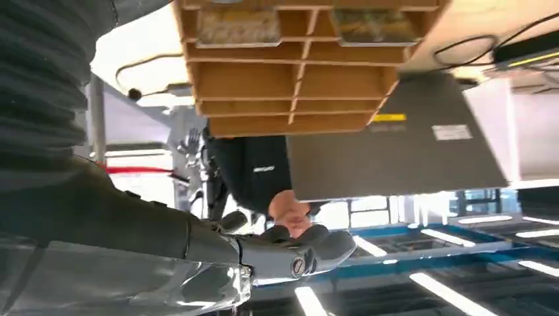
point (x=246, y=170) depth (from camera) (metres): 1.083
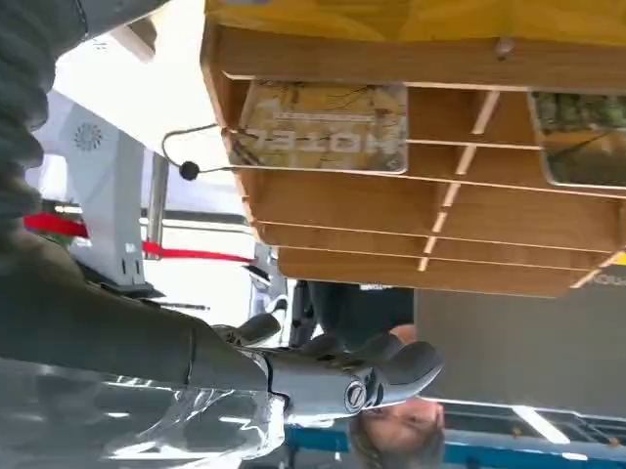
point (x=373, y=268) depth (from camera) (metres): 0.277
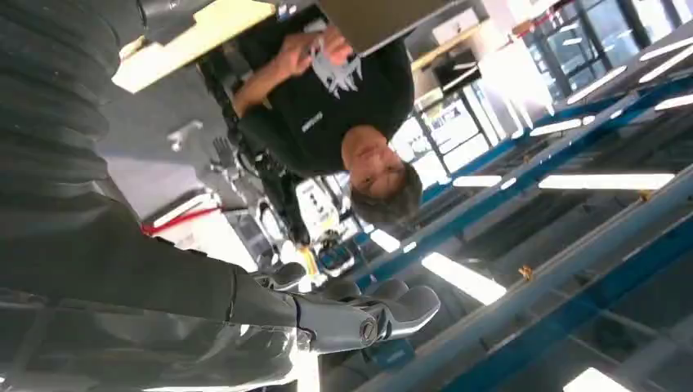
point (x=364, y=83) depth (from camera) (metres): 0.997
